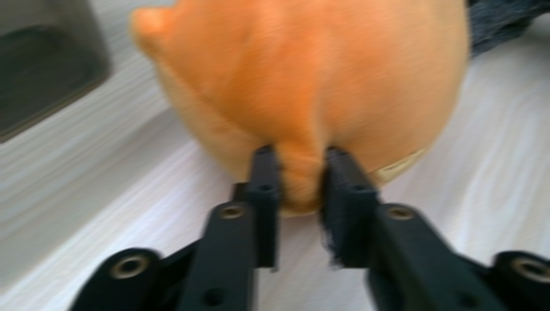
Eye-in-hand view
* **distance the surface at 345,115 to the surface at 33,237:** 163mm
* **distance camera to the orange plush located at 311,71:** 103mm
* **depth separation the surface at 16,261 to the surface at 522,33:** 126mm
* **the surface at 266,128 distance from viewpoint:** 95mm
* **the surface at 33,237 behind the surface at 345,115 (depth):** 47mm
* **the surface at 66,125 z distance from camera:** 186mm
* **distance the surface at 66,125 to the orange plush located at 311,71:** 174mm
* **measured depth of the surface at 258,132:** 97mm
